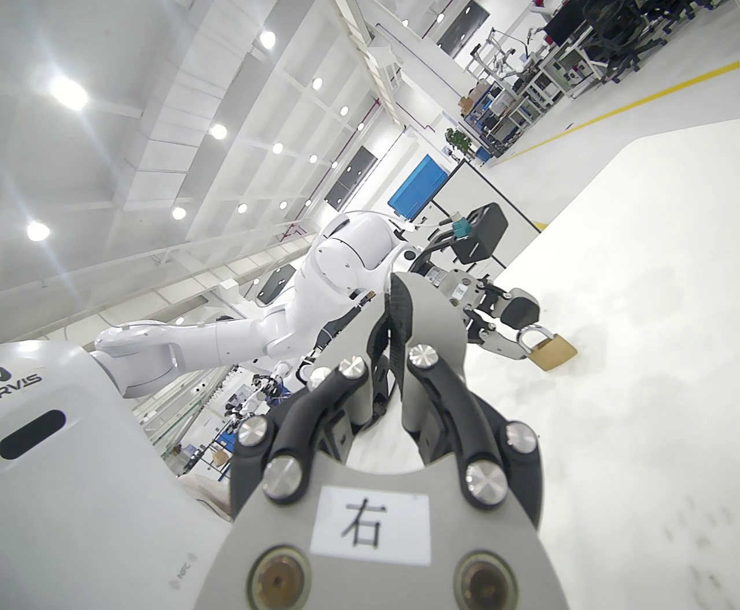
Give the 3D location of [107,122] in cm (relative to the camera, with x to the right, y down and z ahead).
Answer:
(-262.8, -165.3, 251.0)

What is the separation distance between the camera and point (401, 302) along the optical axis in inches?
4.37

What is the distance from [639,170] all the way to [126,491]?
0.851 meters

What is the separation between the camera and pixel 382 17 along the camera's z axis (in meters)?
4.260

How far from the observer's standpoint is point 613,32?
280.8 centimetres

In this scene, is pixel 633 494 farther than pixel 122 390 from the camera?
No

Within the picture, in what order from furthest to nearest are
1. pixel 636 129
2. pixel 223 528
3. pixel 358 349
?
pixel 636 129 > pixel 223 528 > pixel 358 349

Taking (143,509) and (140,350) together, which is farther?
(140,350)

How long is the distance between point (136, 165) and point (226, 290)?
9.160 feet

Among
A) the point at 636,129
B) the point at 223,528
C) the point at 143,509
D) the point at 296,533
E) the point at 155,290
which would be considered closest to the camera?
the point at 296,533

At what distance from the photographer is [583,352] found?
0.967 feet

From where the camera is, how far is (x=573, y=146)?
291.2 cm

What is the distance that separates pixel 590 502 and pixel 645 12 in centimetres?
489.9

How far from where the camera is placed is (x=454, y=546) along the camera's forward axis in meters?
0.046

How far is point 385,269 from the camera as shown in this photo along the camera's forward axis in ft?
1.129

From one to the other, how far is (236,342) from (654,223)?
2.134 feet

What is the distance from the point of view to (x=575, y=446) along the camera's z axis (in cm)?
23.5

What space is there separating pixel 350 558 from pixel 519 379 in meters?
0.372

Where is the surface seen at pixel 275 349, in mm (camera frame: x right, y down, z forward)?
(-173, 109, 496)

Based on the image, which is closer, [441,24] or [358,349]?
[358,349]

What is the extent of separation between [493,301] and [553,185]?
3.062 metres

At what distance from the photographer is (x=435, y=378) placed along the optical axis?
80 millimetres

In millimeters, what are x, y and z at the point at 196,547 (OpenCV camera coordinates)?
(-216, 319, 308)
